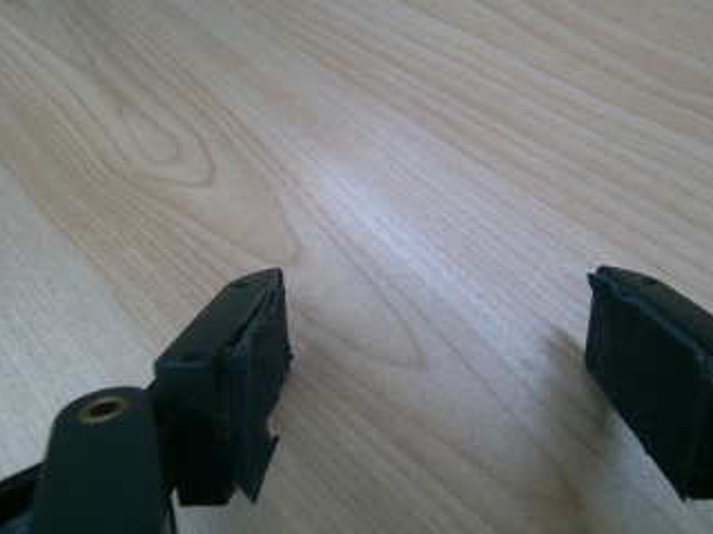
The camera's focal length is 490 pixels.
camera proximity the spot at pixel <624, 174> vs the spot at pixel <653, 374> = spot at pixel <653, 374>
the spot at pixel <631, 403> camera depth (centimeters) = 8
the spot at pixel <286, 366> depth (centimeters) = 11
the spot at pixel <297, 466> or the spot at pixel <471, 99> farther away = spot at pixel <471, 99>
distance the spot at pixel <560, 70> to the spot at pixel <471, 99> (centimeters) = 3
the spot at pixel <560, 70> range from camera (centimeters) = 16
